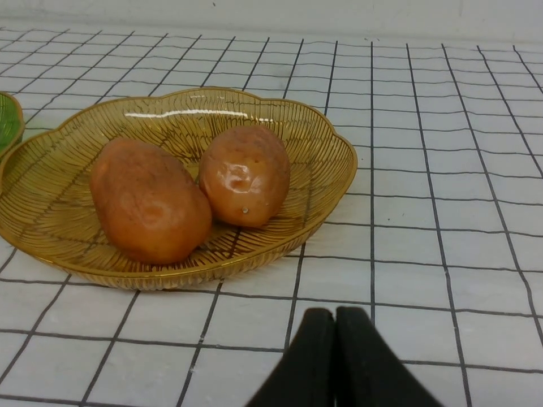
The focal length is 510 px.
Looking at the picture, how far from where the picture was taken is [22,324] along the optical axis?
31.2 centimetres

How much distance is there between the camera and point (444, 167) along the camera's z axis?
439 millimetres

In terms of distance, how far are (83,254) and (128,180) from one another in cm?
7.0

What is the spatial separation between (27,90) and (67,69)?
0.07 m

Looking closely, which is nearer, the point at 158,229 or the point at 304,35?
the point at 158,229

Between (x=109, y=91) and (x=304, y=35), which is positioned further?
(x=304, y=35)

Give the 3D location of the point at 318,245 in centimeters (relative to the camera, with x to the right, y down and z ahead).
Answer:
(3.3, 3.0, 35.9)

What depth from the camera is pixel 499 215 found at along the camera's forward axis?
1.246ft

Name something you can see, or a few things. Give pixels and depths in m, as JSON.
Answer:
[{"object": "amber plate", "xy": [319, 124], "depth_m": 0.432}]

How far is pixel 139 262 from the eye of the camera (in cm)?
34.4

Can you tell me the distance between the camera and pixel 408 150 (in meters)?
0.46

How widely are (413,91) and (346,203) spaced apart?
9.28 inches

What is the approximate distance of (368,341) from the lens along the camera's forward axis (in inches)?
3.74

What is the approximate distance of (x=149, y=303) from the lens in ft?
1.05

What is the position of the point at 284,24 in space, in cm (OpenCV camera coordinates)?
(2.0, -25.7, 74.1)

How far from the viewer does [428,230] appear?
36.7 centimetres

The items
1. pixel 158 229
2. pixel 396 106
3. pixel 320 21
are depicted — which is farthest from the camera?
pixel 320 21

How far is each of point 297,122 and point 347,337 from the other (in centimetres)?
36.4
